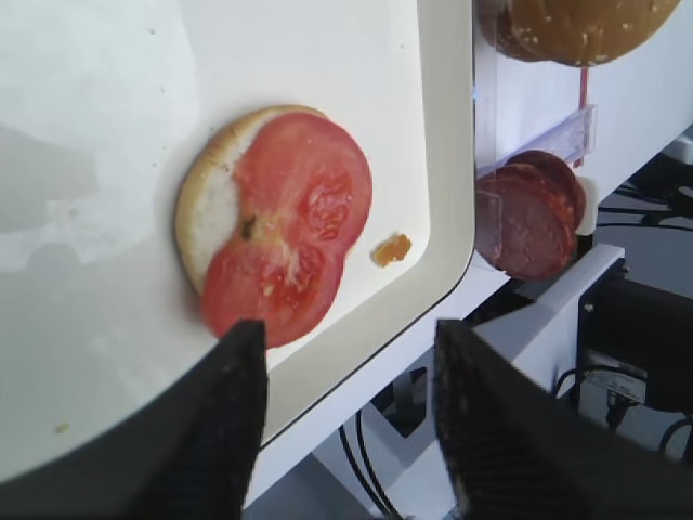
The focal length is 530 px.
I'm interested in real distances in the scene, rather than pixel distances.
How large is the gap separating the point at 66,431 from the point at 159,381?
0.111ft

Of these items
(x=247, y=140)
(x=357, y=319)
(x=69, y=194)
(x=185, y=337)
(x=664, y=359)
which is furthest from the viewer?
(x=664, y=359)

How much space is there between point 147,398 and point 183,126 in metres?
0.10

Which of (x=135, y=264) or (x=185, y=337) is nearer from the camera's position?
(x=135, y=264)

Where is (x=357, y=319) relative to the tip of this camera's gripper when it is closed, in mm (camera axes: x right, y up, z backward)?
(4, -16, -151)

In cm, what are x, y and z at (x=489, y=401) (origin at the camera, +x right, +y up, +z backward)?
(2.2, -2.6, -8.3)

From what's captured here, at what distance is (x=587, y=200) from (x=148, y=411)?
0.931ft

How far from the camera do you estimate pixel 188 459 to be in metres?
0.07

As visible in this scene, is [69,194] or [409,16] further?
[409,16]

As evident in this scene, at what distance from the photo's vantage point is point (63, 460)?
6.6 cm

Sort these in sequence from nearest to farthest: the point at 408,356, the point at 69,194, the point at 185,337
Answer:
the point at 69,194, the point at 185,337, the point at 408,356

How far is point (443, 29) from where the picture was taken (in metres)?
0.25

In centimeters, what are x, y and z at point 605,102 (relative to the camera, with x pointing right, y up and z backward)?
(20.9, 10.7, -43.3)

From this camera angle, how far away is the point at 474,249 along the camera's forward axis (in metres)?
0.32

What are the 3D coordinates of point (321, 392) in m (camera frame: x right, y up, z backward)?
(-0.012, -0.071, -0.239)

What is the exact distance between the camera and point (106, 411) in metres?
0.19

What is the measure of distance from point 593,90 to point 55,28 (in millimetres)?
383

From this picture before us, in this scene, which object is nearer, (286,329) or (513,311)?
(286,329)

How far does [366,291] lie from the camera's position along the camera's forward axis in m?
0.28

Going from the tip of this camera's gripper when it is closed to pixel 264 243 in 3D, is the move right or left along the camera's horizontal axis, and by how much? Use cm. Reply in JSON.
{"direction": "left", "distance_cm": 3.1}

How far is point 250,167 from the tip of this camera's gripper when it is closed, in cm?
8.8

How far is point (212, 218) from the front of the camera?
183 millimetres

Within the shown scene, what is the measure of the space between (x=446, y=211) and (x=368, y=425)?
0.24 metres

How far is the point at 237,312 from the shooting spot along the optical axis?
194mm

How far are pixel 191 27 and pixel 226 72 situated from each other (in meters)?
0.02

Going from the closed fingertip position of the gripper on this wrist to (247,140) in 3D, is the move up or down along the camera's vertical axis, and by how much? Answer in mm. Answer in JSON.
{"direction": "up", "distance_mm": 60}

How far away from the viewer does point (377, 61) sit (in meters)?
0.24
